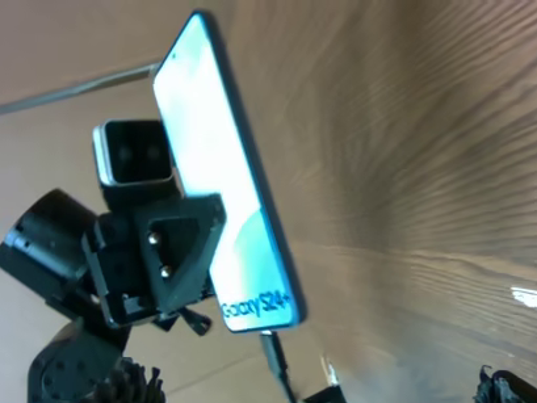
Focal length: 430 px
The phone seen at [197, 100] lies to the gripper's left.
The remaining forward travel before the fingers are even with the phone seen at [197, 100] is 0.160 metres.
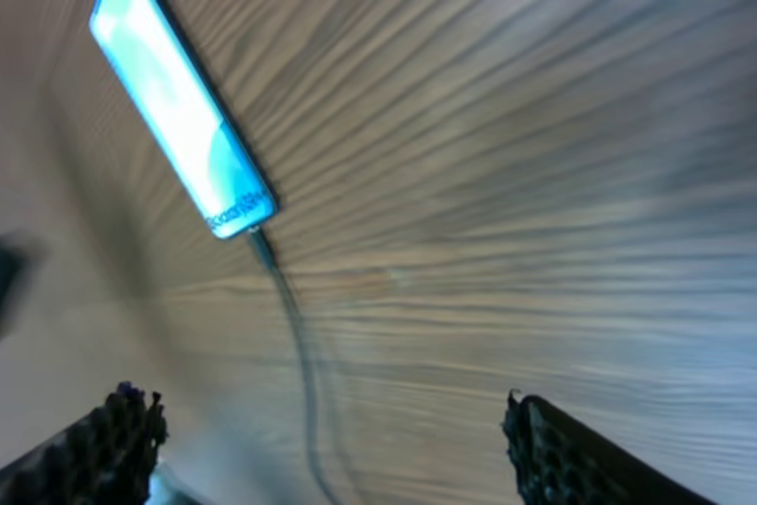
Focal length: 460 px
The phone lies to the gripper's left.
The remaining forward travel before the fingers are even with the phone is 0.205 metres.
